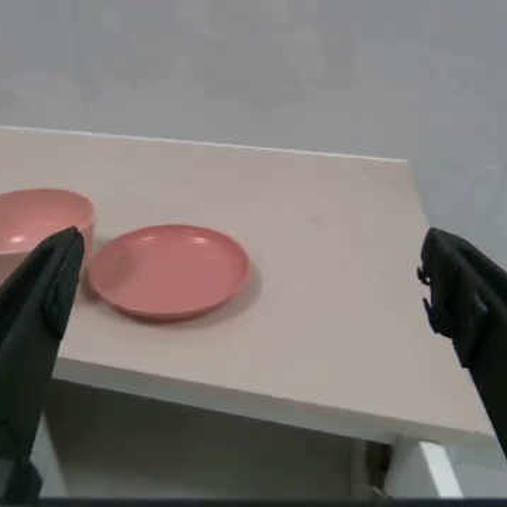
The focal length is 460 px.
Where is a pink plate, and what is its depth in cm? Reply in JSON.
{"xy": [168, 272], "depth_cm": 50.1}
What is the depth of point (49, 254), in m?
0.11
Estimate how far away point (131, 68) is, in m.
0.84
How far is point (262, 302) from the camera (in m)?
0.46
